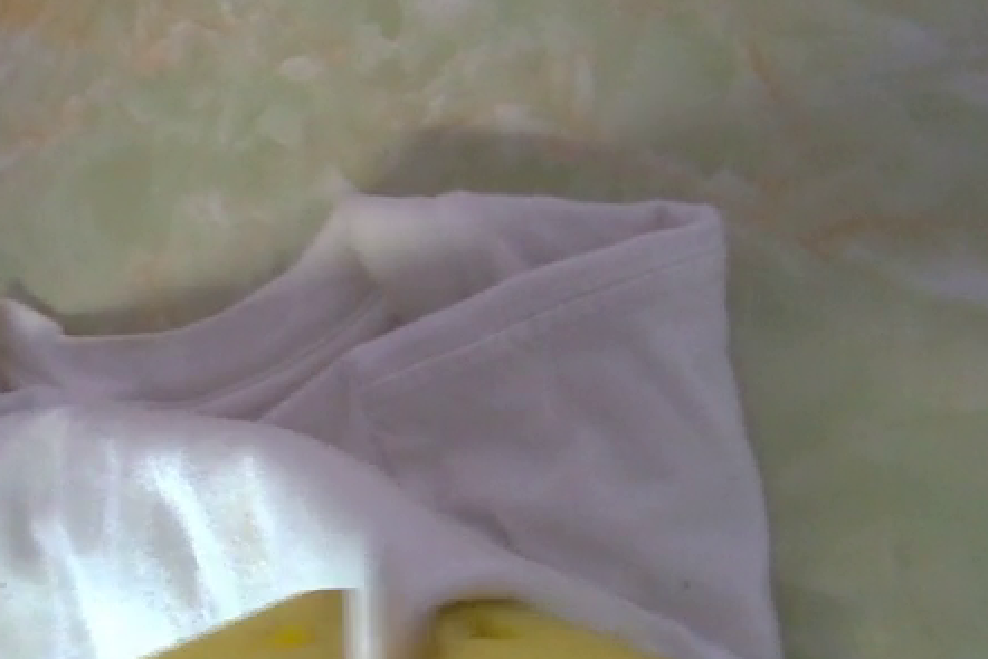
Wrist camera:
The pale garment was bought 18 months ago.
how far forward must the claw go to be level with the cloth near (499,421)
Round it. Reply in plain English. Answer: Depth-wise, along the approach, the cloth near (499,421) lies in front of the fingers by 7 centimetres.
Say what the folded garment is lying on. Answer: A marbled, greenish surface.
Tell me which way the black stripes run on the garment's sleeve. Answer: The sleeve has no black stripes; it's plain and pale.
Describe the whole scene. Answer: A pale whitish-lilac garment, which looks like a shirt with a sleeve and neckline, lies partly folded on a marbled surface in muted green with orange and pale streaks. Yellow parts show at the bottom edge, and a bright patch of light falls on the fabric at the lower left. The picture is slightly blurry.
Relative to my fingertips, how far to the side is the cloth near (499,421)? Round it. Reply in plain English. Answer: The side offset from the fingertips to the cloth near (499,421) works out to 2 centimetres to the right.
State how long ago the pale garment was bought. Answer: The pale garment was bought 18 months ago.
